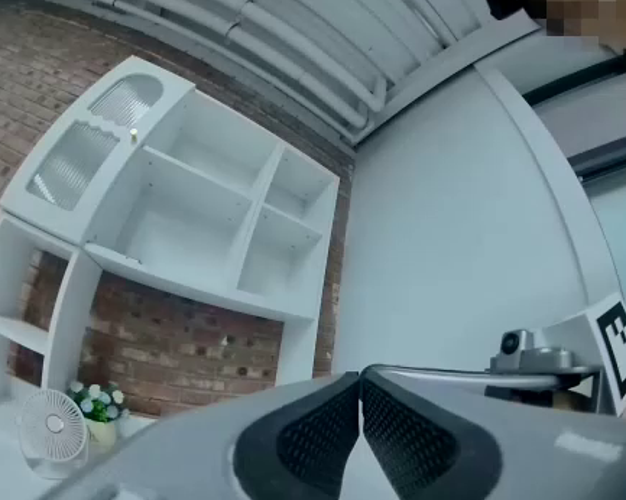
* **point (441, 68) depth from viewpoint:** 101.9 cm.
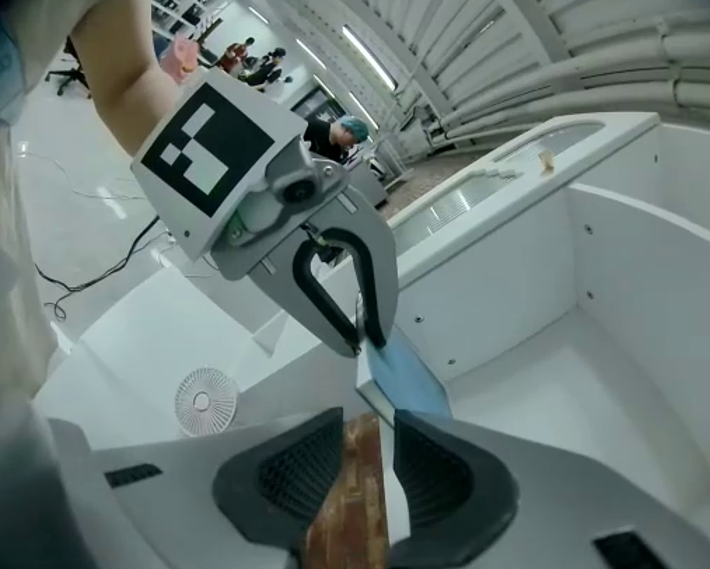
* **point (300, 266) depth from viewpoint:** 14.3 cm.
